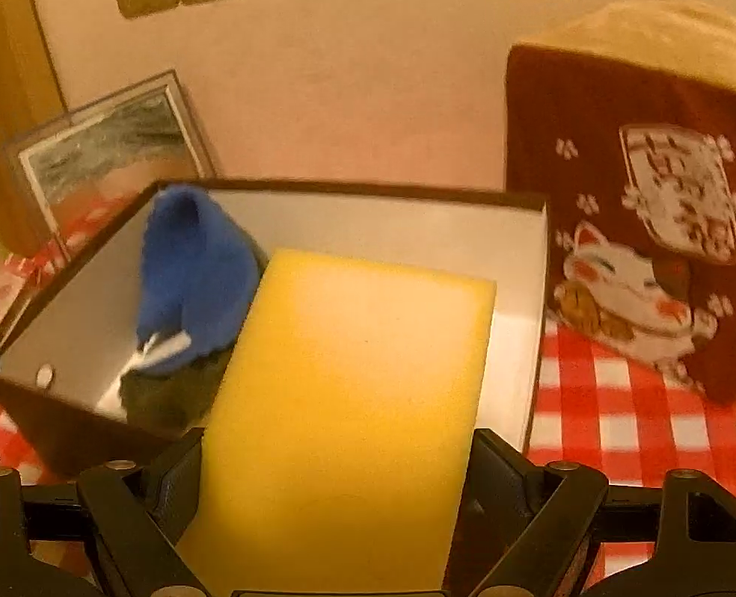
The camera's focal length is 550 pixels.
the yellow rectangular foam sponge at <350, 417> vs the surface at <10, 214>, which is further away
the surface at <10, 214>

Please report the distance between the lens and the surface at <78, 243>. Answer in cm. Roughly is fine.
55 centimetres

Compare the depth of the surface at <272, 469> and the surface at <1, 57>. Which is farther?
the surface at <1, 57>

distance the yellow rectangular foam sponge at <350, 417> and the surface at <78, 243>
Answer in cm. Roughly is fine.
54 centimetres

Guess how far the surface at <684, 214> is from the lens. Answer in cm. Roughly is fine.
31 centimetres

